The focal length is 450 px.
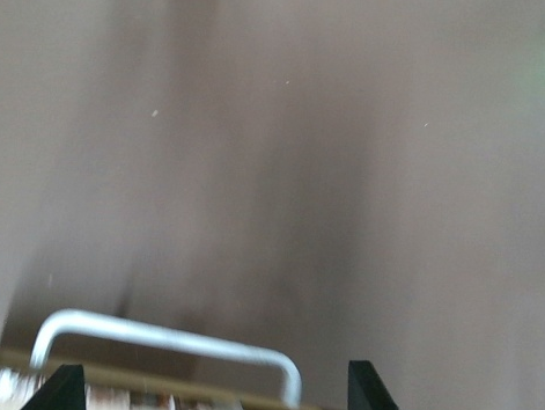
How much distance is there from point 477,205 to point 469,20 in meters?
0.242

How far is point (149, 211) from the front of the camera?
0.438m

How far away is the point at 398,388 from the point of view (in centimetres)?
47.3

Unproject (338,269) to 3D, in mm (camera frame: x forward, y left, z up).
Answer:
(480, -69, -68)

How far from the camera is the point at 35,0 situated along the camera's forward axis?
44.3 centimetres

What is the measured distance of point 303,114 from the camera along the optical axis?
0.502m

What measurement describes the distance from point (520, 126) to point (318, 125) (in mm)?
271

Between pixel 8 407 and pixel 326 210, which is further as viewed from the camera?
pixel 326 210

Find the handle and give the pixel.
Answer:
(162,332)

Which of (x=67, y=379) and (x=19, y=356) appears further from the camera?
(x=19, y=356)

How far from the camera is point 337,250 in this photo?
19.02 inches

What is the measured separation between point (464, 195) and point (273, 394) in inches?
12.40

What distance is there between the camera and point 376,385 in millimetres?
132

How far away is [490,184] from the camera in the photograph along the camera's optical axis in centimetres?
55.1

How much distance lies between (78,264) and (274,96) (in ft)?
0.882

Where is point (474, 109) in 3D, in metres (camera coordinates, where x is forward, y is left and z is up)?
(0.565, -0.249, 0.118)

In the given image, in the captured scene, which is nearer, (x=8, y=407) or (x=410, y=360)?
(x=8, y=407)

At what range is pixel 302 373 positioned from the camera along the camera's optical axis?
449mm
